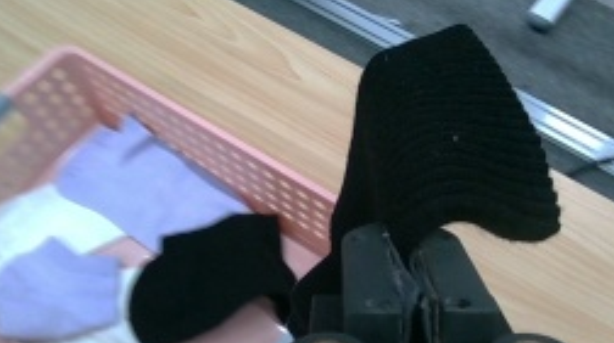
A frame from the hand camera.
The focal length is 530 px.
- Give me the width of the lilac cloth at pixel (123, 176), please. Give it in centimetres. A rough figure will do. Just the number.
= 8
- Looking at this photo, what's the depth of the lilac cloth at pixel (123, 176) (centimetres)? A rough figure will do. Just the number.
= 45
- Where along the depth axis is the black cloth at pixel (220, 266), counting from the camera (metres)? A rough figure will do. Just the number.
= 0.40
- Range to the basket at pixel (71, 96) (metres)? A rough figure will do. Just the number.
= 0.44
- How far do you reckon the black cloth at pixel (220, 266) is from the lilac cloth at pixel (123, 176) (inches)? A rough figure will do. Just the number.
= 5
